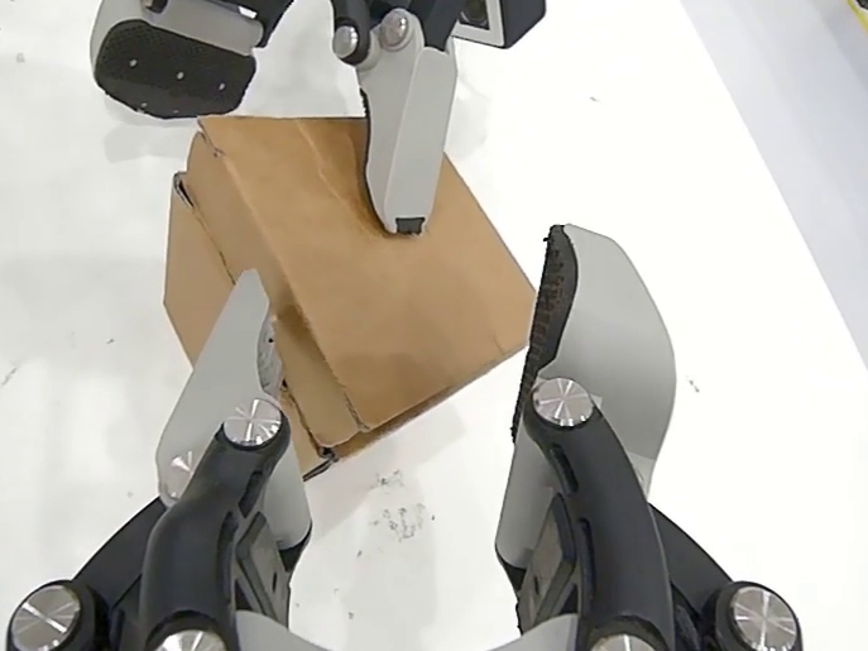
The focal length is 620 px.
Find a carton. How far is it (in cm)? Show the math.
Pixel: (423, 319)
Edge pixels: (227, 116), (419, 413)
Size in pixels = sqrt((419 - 227)^2 + (413 - 116)^2) = 354 px
Real size ≈ 8.7 cm
Distance from the camera = focal length * real size / size in pixels = 620 * 8.7 / 354 = 15.2 cm
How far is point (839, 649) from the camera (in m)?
0.265
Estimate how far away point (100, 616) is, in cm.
7.3
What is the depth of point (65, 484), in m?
0.185
